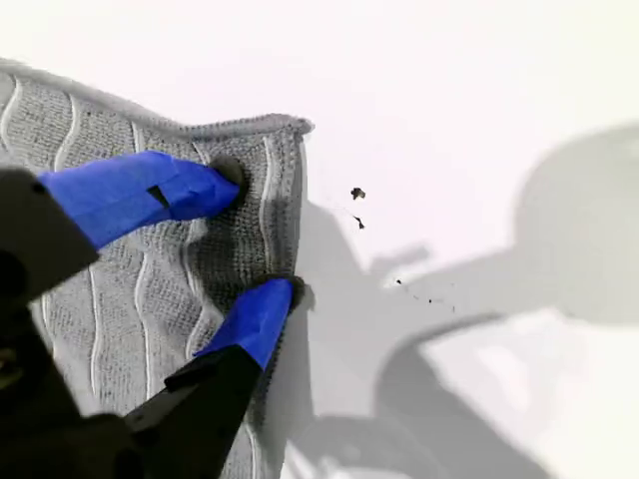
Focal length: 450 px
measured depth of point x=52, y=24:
15cm
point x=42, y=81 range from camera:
16cm
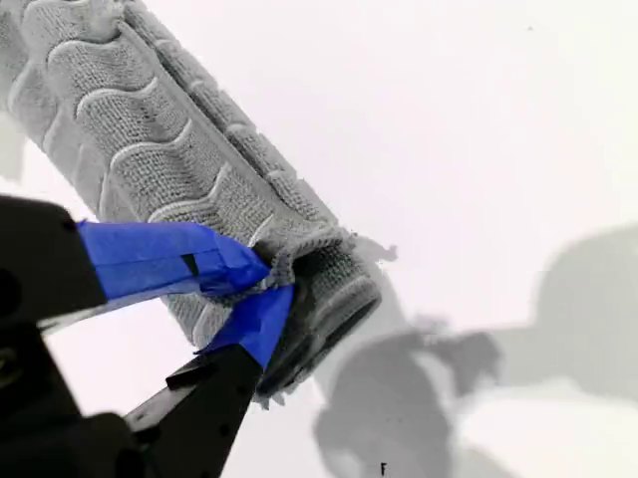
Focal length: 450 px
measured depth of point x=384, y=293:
17cm
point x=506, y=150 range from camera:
14cm
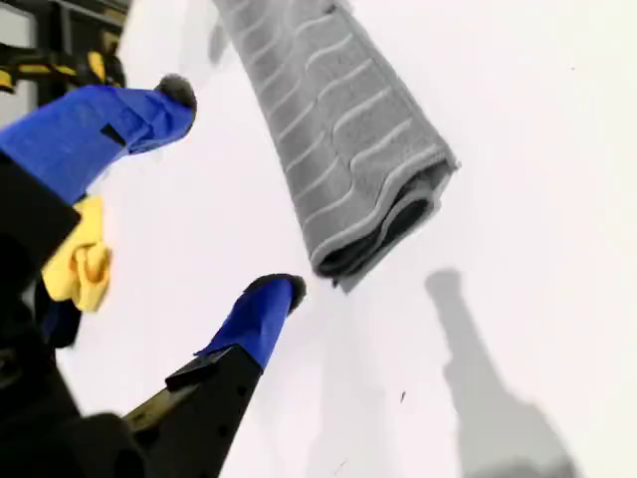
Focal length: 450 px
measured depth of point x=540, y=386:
18cm
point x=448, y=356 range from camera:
21cm
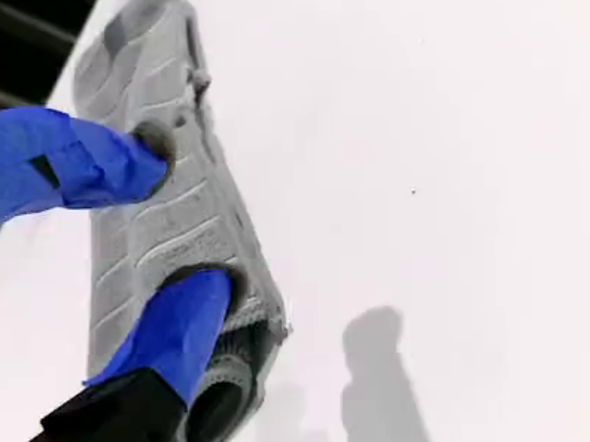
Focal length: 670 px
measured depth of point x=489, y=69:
16cm
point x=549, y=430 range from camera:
12cm
